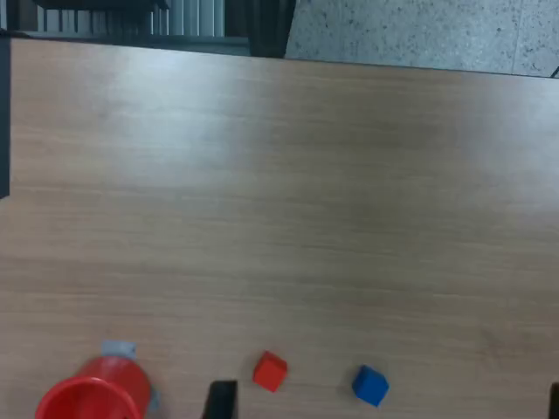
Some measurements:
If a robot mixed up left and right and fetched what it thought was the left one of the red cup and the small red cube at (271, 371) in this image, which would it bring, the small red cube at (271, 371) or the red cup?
the small red cube

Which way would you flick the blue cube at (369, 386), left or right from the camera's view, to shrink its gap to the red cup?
left

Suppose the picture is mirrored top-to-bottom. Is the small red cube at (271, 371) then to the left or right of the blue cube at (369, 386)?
left

